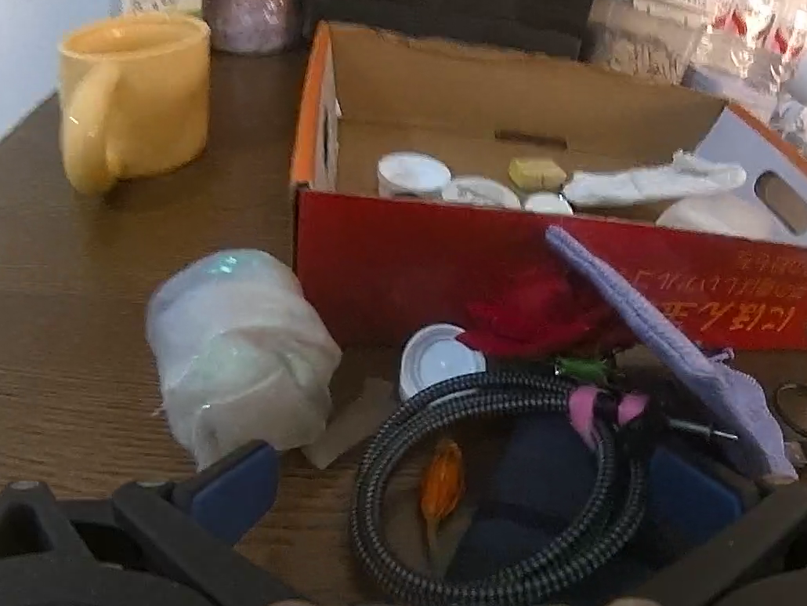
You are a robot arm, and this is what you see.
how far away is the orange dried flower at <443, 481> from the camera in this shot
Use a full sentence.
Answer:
The distance between the lens and the orange dried flower at <443, 481> is 183 mm.
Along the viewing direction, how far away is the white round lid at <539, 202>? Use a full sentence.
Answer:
In camera coordinates, the white round lid at <539, 202> has a depth of 336 mm.
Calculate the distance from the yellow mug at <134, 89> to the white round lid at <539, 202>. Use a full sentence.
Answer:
A string stretched from the yellow mug at <134, 89> to the white round lid at <539, 202> would measure 239 mm.
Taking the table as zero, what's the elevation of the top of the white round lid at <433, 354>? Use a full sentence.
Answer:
Measured up from the table, the highest point of the white round lid at <433, 354> is at 27 mm.
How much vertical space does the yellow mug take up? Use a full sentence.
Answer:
In this pose, the height of the yellow mug is 77 mm.
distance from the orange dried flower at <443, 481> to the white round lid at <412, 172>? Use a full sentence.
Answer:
The Euclidean distance from the orange dried flower at <443, 481> to the white round lid at <412, 172> measures 195 mm.
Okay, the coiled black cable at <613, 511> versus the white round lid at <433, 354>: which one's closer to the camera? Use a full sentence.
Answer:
In this photo, of the coiled black cable at <613, 511> and the white round lid at <433, 354>, the one closer to the camera is the coiled black cable.
